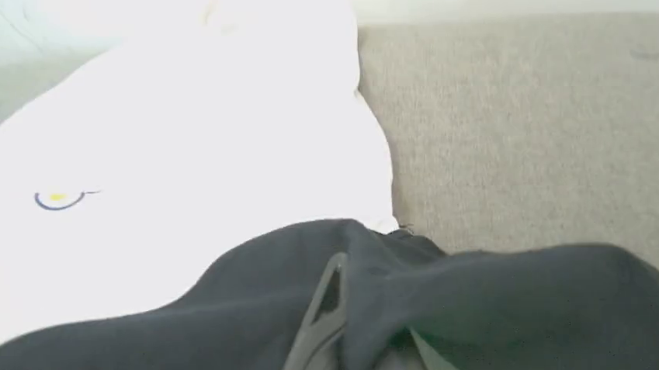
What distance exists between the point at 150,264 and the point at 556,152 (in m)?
0.241

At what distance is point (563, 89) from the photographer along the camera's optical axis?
0.263 m

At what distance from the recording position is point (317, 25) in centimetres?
33.8

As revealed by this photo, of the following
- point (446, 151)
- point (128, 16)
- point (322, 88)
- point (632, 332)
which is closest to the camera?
point (632, 332)

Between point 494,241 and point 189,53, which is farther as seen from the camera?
point 189,53

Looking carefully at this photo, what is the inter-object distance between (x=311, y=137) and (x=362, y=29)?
168mm

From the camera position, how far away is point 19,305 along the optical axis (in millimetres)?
198

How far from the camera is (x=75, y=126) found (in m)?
0.286

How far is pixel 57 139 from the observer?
279mm

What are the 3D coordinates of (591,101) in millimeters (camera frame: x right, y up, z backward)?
(178, 57, -252)

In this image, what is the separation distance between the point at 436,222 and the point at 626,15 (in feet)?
0.978

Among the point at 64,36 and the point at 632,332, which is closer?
the point at 632,332

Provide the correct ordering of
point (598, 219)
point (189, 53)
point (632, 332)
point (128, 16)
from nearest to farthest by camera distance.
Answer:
point (632, 332)
point (598, 219)
point (189, 53)
point (128, 16)

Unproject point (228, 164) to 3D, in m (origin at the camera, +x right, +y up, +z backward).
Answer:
(-0.061, 0.012, -0.239)

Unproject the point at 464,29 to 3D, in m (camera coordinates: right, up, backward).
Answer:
(0.118, 0.136, -0.338)

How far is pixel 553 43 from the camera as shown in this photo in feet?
0.997

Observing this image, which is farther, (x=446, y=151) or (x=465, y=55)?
(x=465, y=55)

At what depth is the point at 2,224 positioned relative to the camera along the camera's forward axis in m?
0.236

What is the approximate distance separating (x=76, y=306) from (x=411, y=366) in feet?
0.638

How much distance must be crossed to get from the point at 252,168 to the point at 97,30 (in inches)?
17.75

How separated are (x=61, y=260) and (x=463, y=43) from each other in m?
0.321

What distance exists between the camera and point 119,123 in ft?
0.922

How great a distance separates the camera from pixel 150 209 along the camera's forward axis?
0.748 feet
